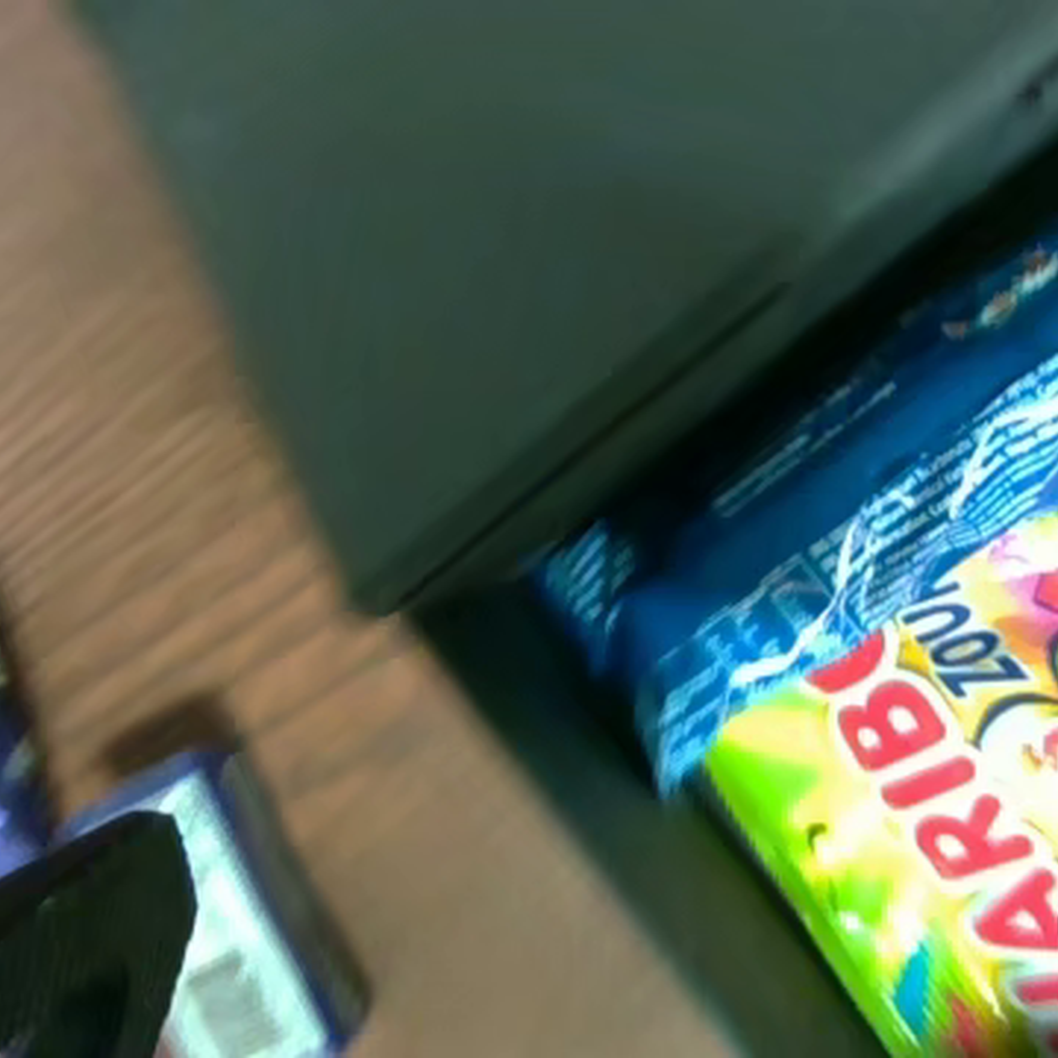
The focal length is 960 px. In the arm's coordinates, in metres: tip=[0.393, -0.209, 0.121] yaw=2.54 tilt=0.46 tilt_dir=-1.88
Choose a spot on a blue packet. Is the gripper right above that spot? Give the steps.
Blue packet: pixel (985, 421)
Where the gripper would land: (676, 706)
Error right in the picture: about 0.051 m
Error up in the picture: about 0.051 m
Picture right, in the arm's axes = (cos(yaw), sin(yaw)) = (cos(2.54), sin(2.54)) = (-0.824, 0.566)
Picture up, in the arm's axes = (-sin(yaw), cos(yaw)) = (-0.566, -0.824)
Move = error right * picture right + error up * picture up = 0.051 * (-0.824, 0.566) + 0.051 * (-0.566, -0.824) = (-0.071, -0.013) m
Goal = tip + move = (0.393, -0.209) + (-0.071, -0.013) = (0.322, -0.222) m
Length of the move = sqrt((-0.071)^2 + (-0.013)^2) = 0.072 m
Lined up (within 0.02 m)? 0.072 >= 0.02, so no
